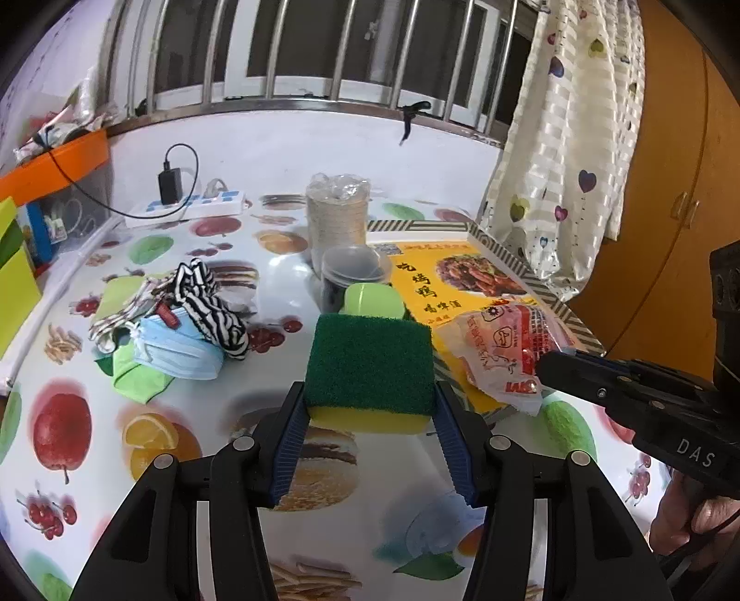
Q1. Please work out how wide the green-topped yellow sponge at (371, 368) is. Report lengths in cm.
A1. About 5.2 cm across.

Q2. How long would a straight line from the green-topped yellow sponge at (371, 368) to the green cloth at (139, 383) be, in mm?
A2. Around 204 mm.

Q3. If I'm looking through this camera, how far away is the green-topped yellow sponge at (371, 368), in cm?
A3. About 11.5 cm.

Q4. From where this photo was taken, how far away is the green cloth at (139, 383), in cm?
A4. It's roughly 17.5 cm from the lens.

